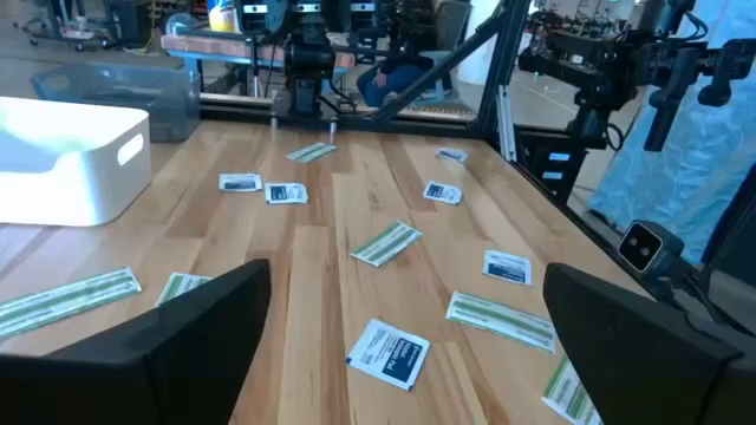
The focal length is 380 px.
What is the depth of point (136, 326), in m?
0.07
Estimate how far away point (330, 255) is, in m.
0.38
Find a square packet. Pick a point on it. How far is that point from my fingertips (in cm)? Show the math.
Where the fingertips would meet: at (416, 282), depth: about 11.0 cm
Square packet: at (390, 352), depth: about 28.5 cm
Ahead = object depth - fingertip depth = 28.5 - 11.0 = 17.5 cm
Right of the fingertips: about -0.3 cm
Down from the fingertips: about 8.3 cm
Straight-line distance = sqrt(ahead^2 + right^2 + down^2) = sqrt(17.5^2 + (-0.3)^2 + 8.3^2) = 19.4 cm
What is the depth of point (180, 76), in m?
0.58
